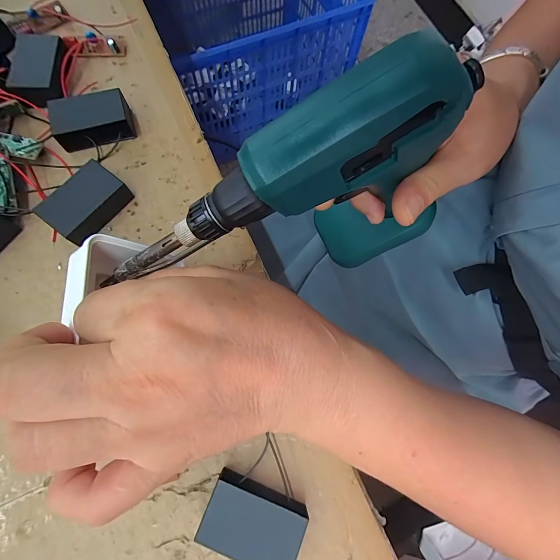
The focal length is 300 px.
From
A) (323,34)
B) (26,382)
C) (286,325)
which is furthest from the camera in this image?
(323,34)

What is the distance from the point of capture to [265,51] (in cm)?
78.8

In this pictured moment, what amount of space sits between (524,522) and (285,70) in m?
1.05

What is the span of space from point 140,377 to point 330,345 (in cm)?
7.1

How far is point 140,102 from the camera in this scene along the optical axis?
0.747 feet

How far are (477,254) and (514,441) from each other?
0.529 feet

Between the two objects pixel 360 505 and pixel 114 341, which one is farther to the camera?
pixel 360 505

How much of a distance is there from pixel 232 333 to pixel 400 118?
0.10m

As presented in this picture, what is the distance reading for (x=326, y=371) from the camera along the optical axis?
0.400 feet

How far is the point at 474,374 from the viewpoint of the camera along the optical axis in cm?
30.9

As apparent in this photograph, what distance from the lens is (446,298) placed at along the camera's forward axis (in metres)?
0.28

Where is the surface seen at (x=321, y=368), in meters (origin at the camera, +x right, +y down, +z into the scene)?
(0.017, 0.035, 0.121)

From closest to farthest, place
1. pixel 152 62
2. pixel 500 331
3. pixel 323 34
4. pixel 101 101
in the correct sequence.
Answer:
1. pixel 101 101
2. pixel 152 62
3. pixel 500 331
4. pixel 323 34

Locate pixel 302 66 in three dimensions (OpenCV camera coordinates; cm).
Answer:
(6.7, -63.8, 90.5)

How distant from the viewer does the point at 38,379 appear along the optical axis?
8.8 cm

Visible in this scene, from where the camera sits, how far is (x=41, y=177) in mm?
208

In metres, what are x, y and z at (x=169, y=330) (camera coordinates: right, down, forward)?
(-0.035, 0.016, 0.096)

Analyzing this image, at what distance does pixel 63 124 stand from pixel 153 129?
2.18 inches

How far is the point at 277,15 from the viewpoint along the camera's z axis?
1233 mm

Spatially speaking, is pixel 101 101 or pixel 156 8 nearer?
pixel 101 101

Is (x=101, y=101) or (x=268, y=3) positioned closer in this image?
(x=101, y=101)

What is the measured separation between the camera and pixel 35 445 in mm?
90

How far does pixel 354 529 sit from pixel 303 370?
10.7 centimetres
